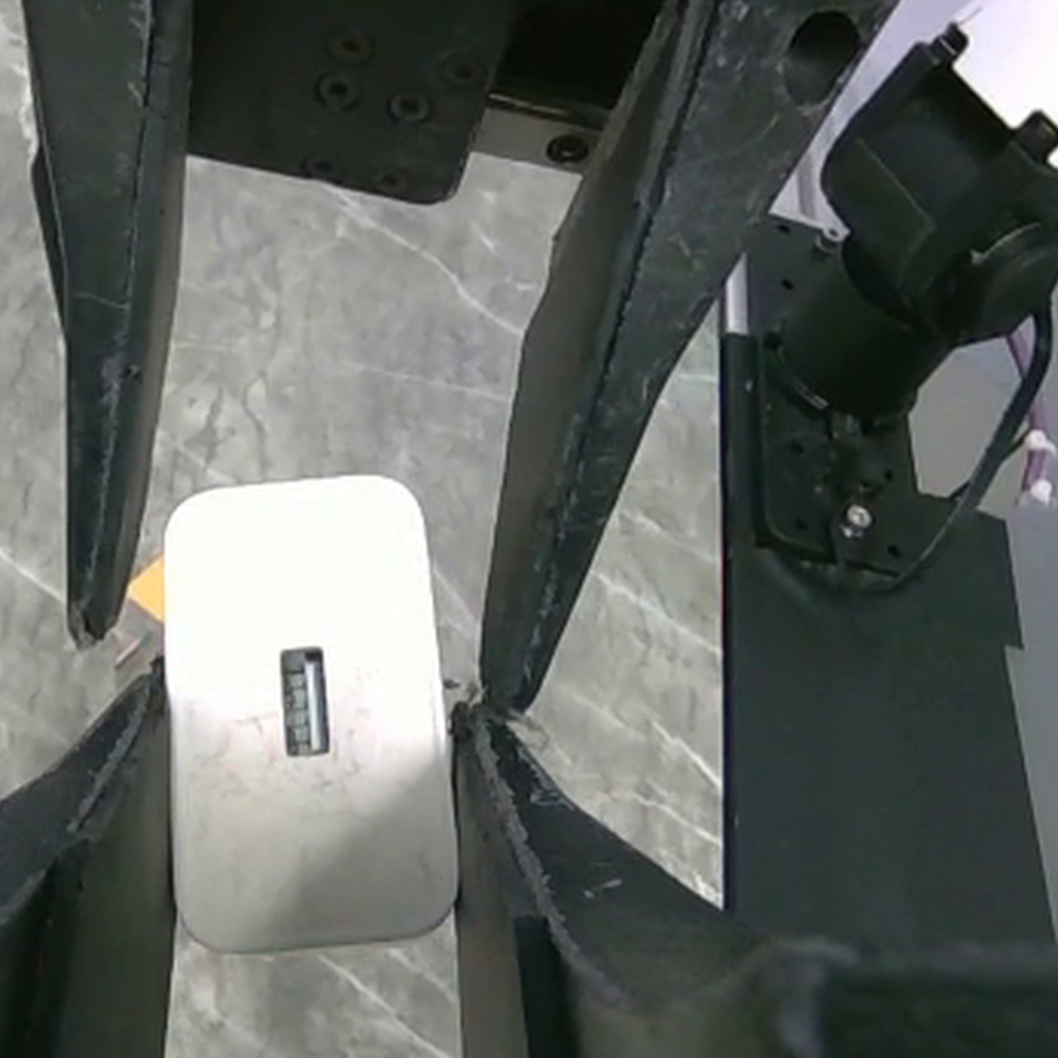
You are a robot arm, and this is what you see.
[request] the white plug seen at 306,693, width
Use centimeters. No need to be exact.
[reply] 3 centimeters
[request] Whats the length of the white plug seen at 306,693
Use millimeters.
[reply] 53 millimeters
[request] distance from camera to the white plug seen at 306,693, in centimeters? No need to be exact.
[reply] 14 centimeters
